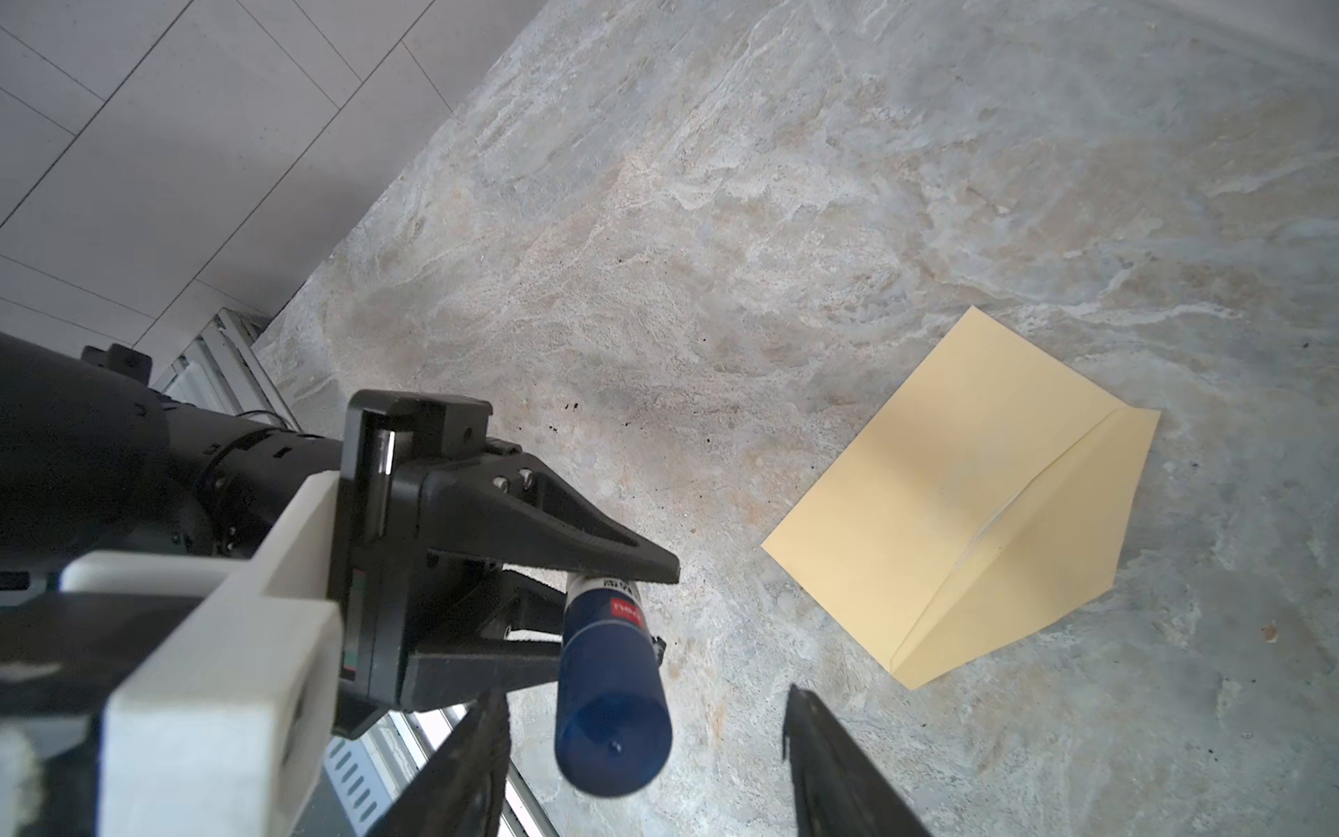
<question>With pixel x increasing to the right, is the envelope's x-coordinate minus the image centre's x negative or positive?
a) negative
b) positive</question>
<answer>b)</answer>
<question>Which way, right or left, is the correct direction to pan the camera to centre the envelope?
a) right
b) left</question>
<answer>a)</answer>
